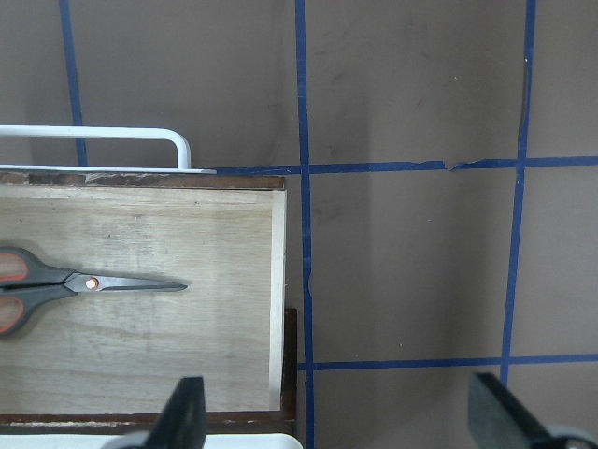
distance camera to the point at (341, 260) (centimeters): 50
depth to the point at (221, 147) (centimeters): 47
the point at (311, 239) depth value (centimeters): 49
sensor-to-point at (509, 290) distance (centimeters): 51
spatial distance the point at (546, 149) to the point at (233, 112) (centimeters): 34
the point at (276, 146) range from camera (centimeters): 47
